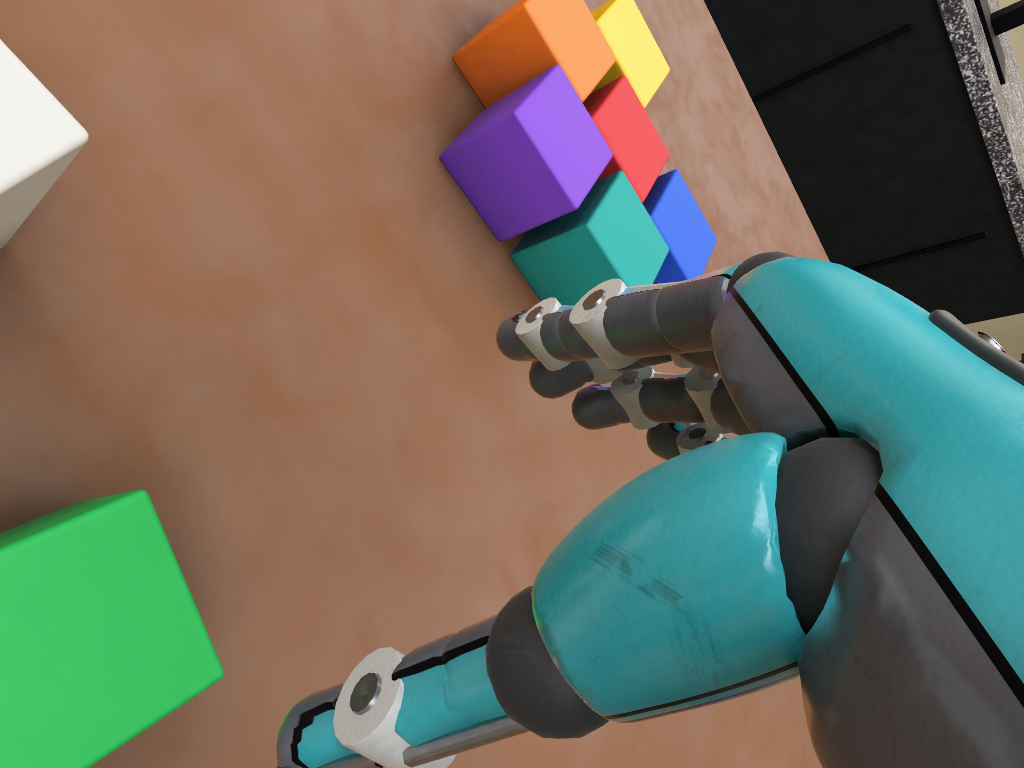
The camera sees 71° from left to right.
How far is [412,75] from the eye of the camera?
13.89 inches

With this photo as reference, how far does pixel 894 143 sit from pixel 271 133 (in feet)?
7.316

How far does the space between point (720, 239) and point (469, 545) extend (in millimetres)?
362

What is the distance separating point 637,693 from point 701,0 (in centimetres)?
69.3

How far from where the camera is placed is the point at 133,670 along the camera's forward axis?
17.1cm

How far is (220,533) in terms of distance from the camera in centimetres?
24.6

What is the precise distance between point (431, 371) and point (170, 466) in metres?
0.123

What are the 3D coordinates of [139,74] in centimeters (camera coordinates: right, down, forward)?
(-13.2, -10.9, 25.4)

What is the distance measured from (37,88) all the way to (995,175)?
242.7 centimetres

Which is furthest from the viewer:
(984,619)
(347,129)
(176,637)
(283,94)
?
(347,129)

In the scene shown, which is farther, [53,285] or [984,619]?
[53,285]

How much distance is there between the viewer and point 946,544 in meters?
0.046

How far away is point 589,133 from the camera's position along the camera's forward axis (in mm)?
359

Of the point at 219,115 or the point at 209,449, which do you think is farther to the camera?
the point at 219,115

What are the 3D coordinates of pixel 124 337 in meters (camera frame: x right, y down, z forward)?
(-0.127, -0.015, 0.235)

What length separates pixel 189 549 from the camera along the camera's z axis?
0.238 m

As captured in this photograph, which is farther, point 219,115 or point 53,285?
point 219,115

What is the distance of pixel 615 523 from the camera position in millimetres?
62

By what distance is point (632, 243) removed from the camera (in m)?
0.371

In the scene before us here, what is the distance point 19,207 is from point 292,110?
0.475 feet

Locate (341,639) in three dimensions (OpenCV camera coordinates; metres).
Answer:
(-0.065, 0.097, 0.272)

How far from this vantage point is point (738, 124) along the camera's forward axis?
0.641m

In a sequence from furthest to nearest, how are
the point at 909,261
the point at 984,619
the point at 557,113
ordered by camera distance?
the point at 909,261 > the point at 557,113 > the point at 984,619
